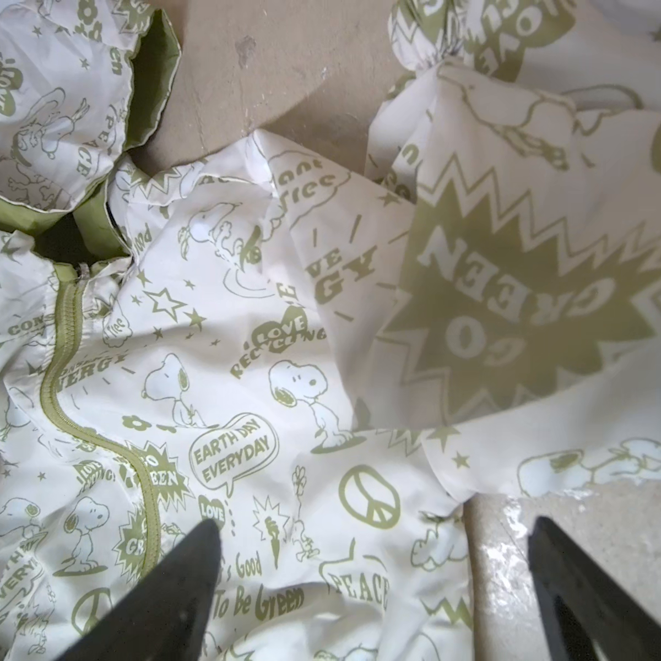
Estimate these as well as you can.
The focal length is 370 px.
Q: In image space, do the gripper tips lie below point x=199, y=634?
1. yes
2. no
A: 2
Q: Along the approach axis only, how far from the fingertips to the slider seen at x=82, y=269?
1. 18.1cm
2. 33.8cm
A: 1
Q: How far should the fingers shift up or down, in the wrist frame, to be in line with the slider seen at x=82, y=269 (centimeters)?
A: up 0.9cm
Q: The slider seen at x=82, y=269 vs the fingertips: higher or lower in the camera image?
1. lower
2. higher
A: 2
